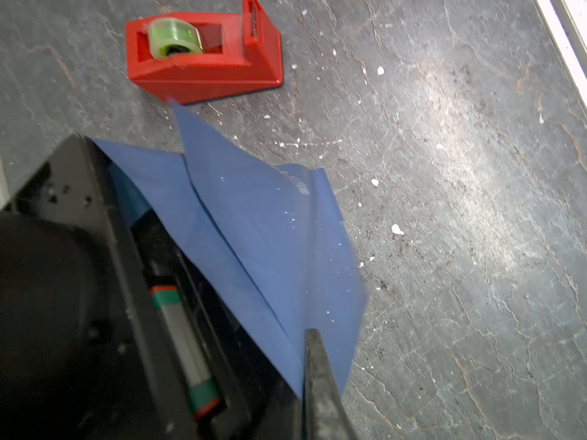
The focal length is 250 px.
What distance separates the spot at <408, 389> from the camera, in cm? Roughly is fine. 26 cm.
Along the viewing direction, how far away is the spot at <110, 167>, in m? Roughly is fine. 0.08 m.
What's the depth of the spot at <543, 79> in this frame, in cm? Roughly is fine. 22 cm.
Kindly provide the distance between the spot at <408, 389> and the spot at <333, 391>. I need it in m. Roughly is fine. 0.25 m.
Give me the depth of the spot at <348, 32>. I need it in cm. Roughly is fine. 26 cm.
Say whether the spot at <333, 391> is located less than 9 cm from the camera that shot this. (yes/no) Yes.
